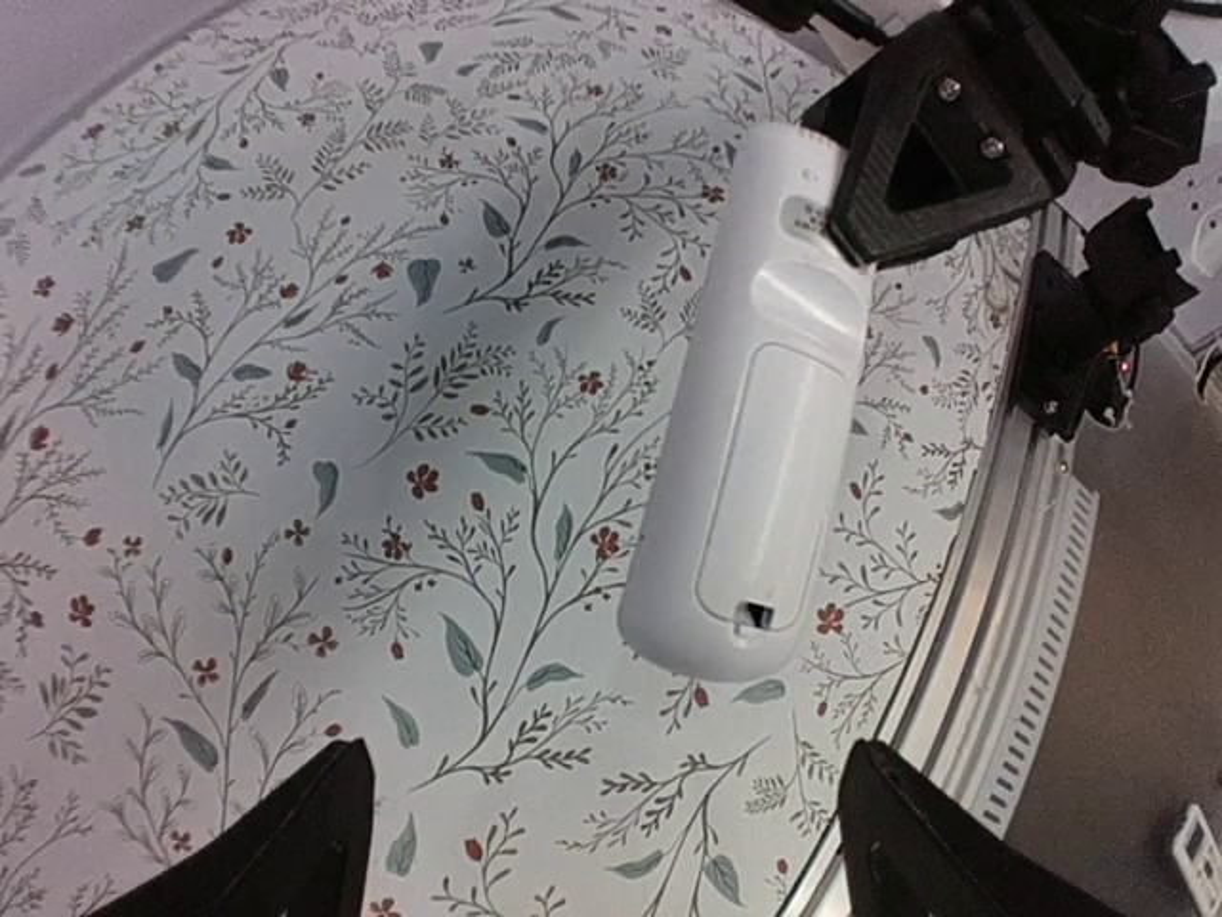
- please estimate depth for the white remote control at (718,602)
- Roughly 0.131 meters
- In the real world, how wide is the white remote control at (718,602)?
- Roughly 0.041 meters
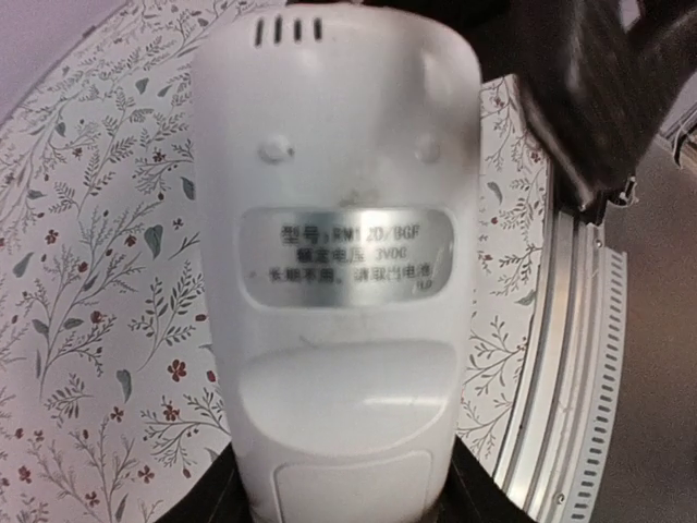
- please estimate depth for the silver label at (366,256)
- Roughly 0.051 meters
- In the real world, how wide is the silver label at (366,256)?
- Roughly 0.014 meters
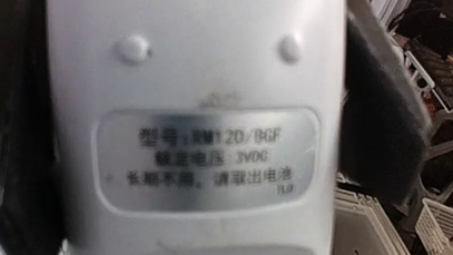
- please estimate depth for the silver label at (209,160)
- Roughly 0.046 meters
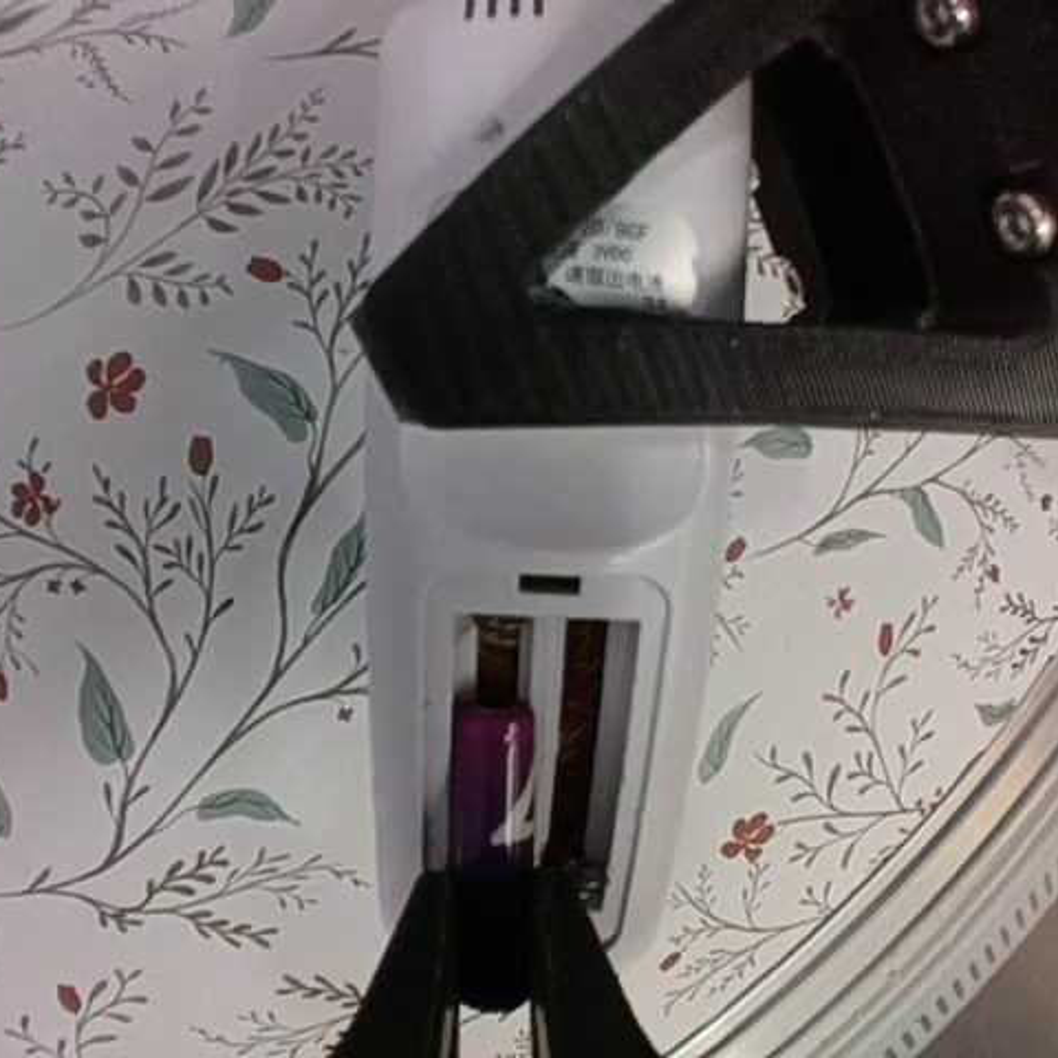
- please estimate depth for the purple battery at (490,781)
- Roughly 0.088 meters
